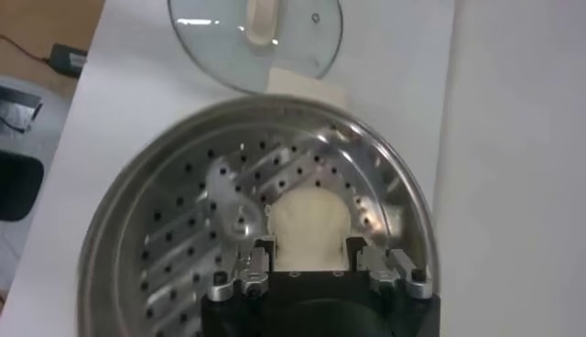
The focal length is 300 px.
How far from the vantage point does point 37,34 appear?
41.68 inches

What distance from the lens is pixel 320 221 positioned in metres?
0.229

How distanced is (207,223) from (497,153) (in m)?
0.509

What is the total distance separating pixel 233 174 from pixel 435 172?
0.394 metres

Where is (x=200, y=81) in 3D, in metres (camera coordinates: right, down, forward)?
(-0.144, -0.142, 0.459)

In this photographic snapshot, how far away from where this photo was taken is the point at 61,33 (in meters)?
1.079

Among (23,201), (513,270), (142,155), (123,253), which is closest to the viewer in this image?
(142,155)

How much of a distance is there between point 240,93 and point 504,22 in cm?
49.5

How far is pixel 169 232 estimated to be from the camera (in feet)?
0.944

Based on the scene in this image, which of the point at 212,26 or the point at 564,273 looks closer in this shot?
the point at 212,26

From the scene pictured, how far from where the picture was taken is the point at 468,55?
577mm

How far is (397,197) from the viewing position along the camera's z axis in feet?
0.998

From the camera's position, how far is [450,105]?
0.554m

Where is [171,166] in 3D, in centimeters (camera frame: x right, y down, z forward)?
(-12.1, -0.8, 29.5)

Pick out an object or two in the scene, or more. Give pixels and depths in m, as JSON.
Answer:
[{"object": "perforated tray", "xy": [184, 265], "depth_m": 0.288}, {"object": "baozi", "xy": [311, 222], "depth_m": 0.229}]

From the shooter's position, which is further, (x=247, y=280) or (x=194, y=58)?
(x=194, y=58)

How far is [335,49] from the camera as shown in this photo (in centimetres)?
51.8

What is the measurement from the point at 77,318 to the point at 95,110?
319 mm
